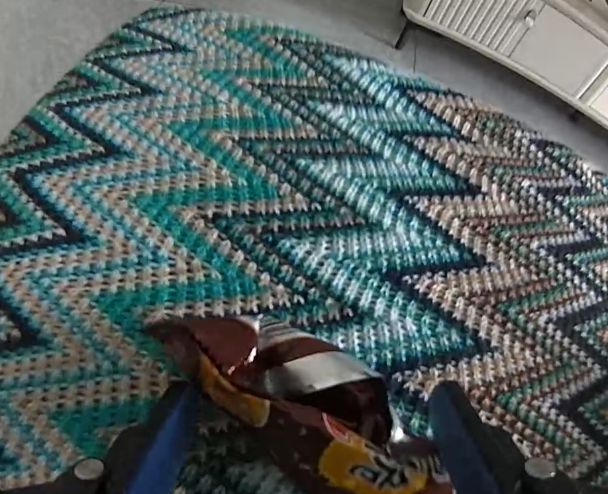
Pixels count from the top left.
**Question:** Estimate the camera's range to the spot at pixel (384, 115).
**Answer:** 0.208 m.

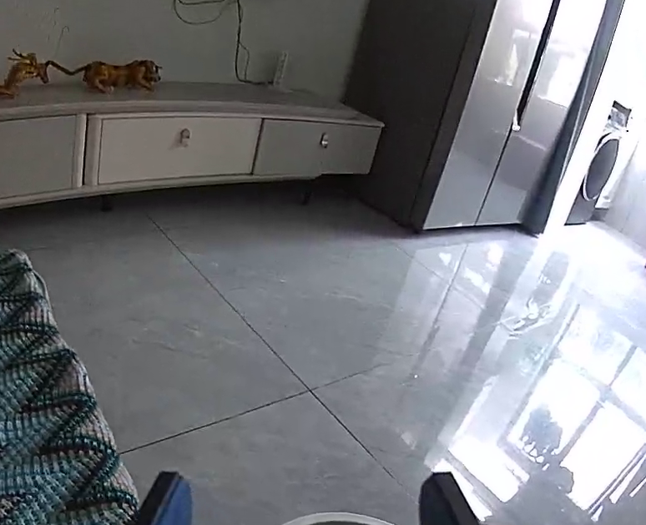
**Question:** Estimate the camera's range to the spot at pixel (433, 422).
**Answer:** 1.085 m.

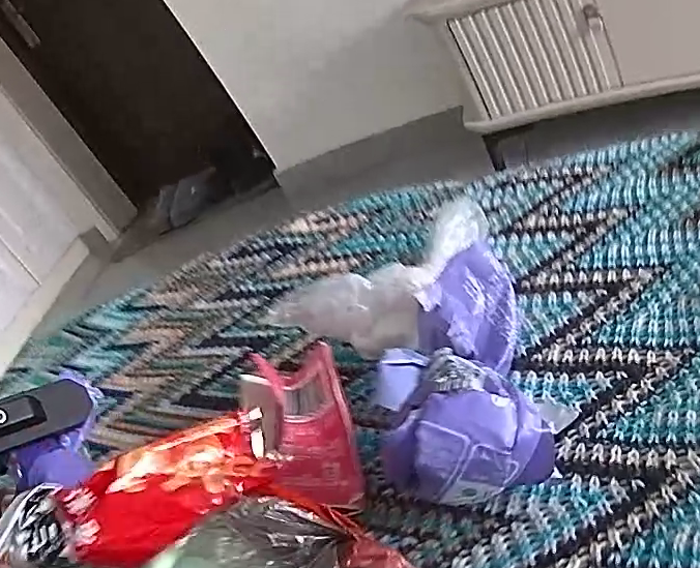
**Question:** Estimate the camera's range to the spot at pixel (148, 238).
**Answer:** 2.261 m.

